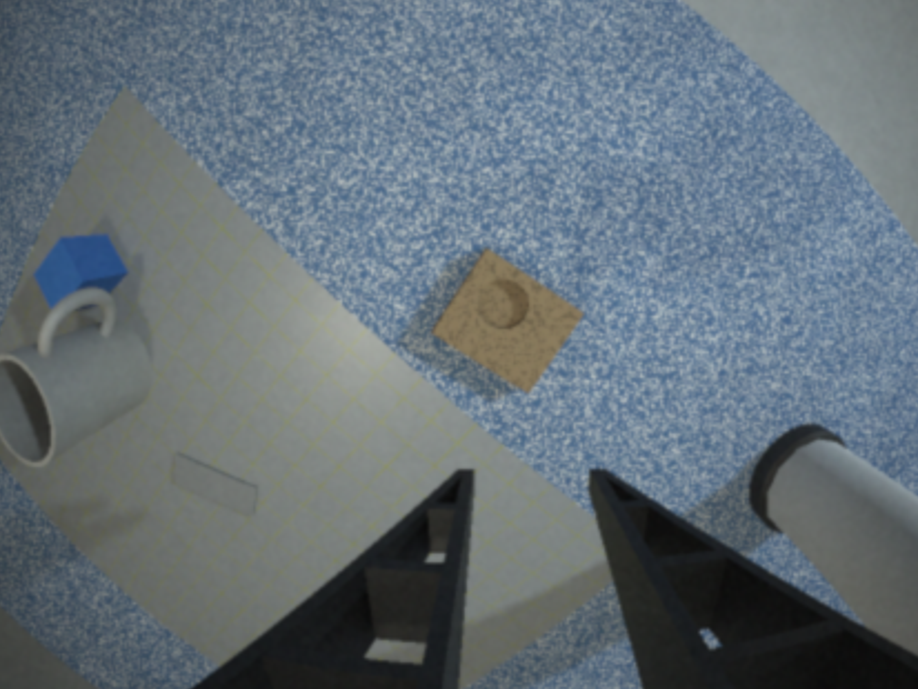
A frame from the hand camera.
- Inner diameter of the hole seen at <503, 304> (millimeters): 29
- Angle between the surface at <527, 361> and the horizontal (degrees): 0
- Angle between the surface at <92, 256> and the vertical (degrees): 0
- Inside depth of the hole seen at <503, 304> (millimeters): 6
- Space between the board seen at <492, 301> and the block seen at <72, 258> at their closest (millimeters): 221
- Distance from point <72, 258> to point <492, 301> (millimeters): 269
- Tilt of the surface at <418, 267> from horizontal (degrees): 0
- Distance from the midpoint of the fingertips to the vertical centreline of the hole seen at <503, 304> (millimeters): 28
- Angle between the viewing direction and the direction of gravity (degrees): 14
